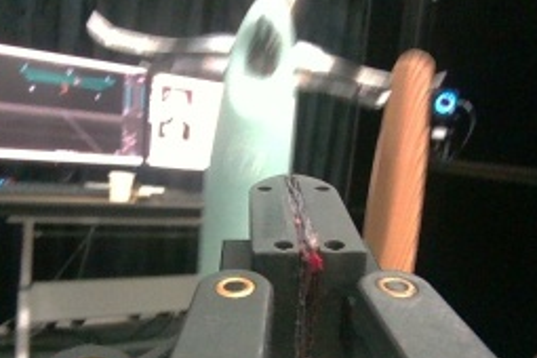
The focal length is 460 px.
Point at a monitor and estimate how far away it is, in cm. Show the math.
Position in the image: (55, 108)
Edges: (45, 160), (52, 53)
Size in pixels = √((52 - 45)² + (160 - 53)²) = 107 px
Actual size ≈ 33.8 cm
Distance from the camera = focal length · actual size / size in pixels = 460 · 33.8 / 107 = 145.3 cm
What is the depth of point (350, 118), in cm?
254.8
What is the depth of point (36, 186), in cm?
136.2
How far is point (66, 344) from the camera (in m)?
1.907
